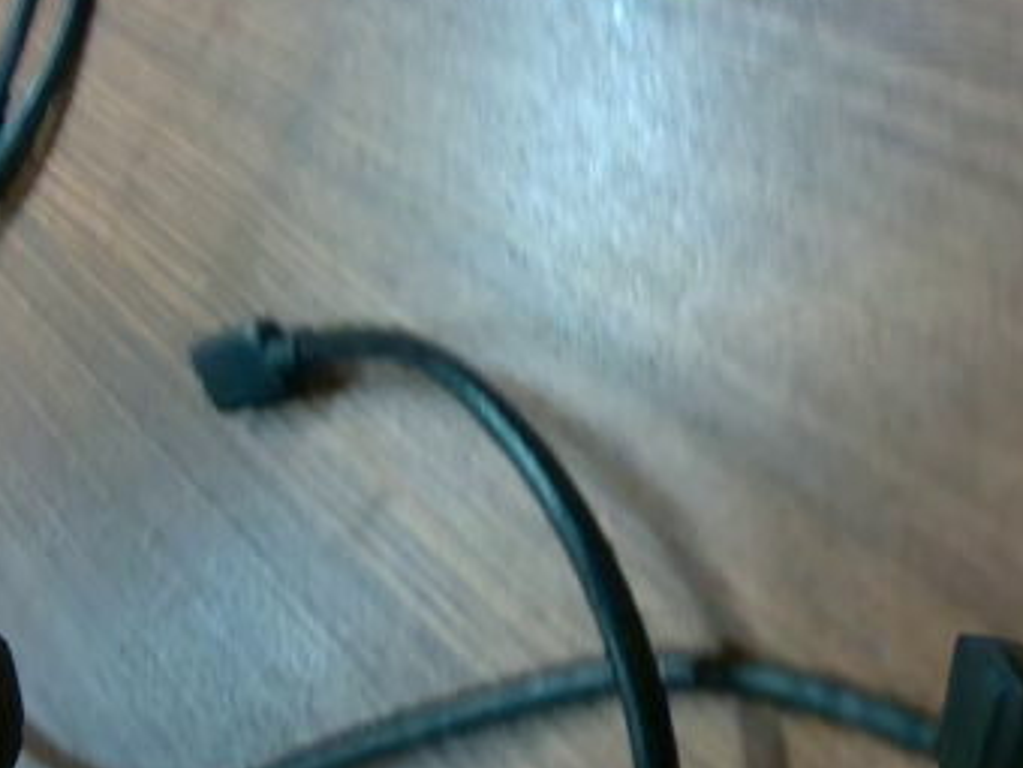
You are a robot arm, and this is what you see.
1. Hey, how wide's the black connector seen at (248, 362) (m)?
0.014
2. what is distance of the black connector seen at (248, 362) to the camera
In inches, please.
7.0
